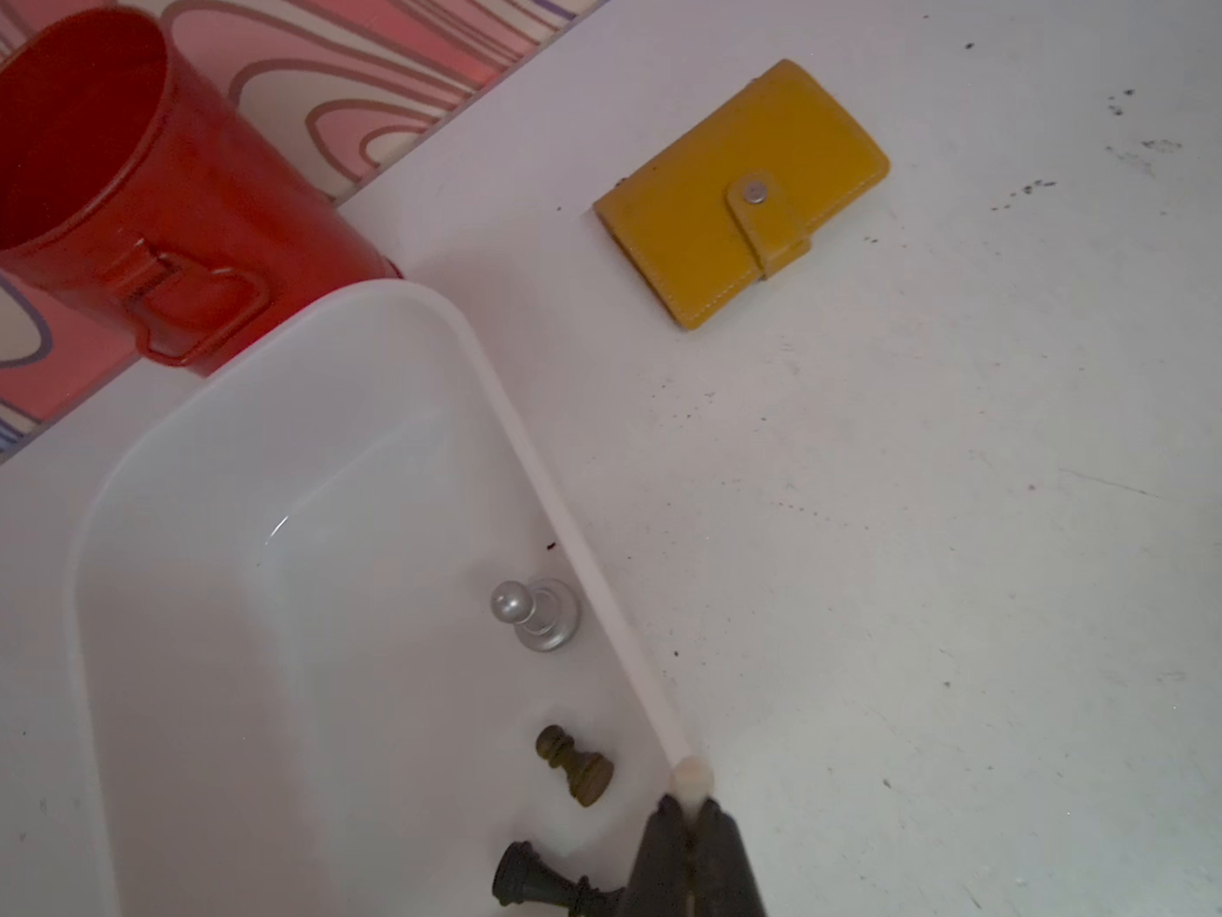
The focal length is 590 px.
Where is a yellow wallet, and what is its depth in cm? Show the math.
Location: (713, 215)
Edge pixels: (641, 271), (848, 114)
Span in the image = sqrt((848 - 641)**2 + (271 - 114)**2) = 260 px
Physical span ~ 10.5 cm
Distance from the camera = focal length * physical span / span in the image = 590 * 10.5 / 260 = 23.8 cm
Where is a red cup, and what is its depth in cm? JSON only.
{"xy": [97, 136], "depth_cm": 21.9}
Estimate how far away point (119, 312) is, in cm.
19.5
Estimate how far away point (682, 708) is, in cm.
20.8
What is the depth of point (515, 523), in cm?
23.9
